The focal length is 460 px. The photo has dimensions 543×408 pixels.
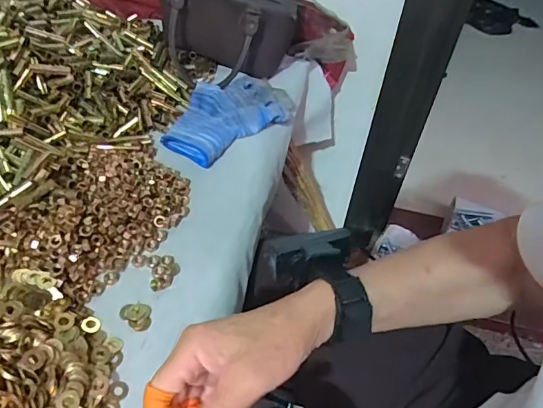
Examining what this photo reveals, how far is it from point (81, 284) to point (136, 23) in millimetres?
463

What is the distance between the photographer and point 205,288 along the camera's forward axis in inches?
17.71

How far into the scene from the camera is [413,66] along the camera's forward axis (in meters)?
0.95

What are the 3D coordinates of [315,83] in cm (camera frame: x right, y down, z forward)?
(7.3, -20.3, 77.2)

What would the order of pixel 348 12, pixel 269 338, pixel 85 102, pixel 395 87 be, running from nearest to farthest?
pixel 269 338, pixel 85 102, pixel 348 12, pixel 395 87

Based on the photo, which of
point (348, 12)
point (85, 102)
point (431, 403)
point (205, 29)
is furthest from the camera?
point (348, 12)

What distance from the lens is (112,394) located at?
377mm

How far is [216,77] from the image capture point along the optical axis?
2.227 feet

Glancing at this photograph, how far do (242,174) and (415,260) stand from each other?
25.7cm

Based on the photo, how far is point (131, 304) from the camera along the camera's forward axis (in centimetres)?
43.1

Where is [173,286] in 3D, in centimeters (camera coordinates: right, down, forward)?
(-9.5, 8.0, 44.6)

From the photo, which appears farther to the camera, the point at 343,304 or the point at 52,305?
the point at 52,305

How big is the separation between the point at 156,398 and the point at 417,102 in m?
0.88

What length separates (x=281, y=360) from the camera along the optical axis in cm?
29.1

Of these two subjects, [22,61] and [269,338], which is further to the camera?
[22,61]

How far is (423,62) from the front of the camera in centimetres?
95.1

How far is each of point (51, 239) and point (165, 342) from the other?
15.2 cm

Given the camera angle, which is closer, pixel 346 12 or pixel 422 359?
pixel 422 359

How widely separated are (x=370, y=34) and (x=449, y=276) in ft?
2.17

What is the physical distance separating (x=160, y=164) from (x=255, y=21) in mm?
237

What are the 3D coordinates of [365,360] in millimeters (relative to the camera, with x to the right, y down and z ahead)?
(104, 172, 506)

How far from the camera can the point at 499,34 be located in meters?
1.99

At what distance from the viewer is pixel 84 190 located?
48.6 centimetres
